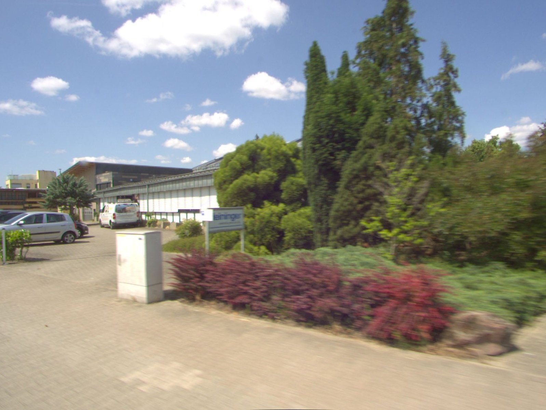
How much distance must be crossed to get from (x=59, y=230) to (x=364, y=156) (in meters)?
15.2

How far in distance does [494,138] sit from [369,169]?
3985 centimetres

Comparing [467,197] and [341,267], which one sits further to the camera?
[467,197]

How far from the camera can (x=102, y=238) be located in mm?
18390

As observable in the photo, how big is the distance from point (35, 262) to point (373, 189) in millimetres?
9964

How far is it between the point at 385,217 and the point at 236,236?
4.49 meters

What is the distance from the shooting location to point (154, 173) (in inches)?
2220

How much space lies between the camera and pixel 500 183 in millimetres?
6083

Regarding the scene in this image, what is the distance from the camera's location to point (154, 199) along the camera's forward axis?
26.8 metres

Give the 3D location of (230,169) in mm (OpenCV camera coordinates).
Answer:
(-1249, -992, 9940)

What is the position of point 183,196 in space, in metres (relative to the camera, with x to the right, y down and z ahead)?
(-5.89, -0.55, 22.59)

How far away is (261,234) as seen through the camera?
9383mm

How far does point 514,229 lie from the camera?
5601mm

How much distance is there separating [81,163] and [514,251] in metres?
62.1

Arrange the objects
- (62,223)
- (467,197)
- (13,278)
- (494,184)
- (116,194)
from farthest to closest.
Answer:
(116,194) > (62,223) > (13,278) > (494,184) > (467,197)

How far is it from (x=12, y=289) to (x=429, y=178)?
8.52 meters

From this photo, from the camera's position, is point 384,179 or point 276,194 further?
point 276,194

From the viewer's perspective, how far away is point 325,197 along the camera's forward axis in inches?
317

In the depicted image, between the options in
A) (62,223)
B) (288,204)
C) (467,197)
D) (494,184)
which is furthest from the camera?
(62,223)

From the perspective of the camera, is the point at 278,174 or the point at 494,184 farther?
the point at 278,174

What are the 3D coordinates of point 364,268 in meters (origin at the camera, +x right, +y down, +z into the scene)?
(1.58, 1.04, 5.69)

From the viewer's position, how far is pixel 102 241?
17.3 m

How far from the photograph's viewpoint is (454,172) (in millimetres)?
7342
